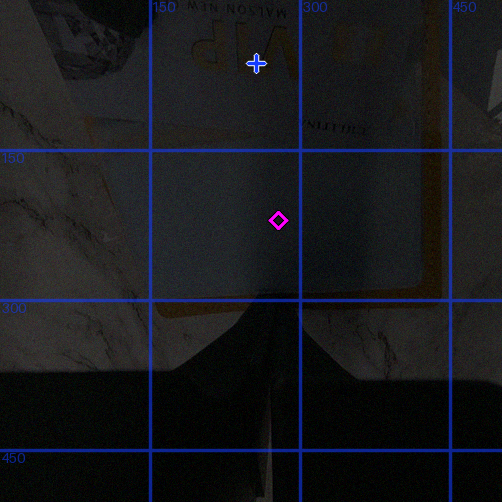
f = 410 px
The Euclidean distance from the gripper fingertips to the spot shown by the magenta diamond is 4 centimeters.
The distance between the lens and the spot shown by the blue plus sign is 10 centimeters.
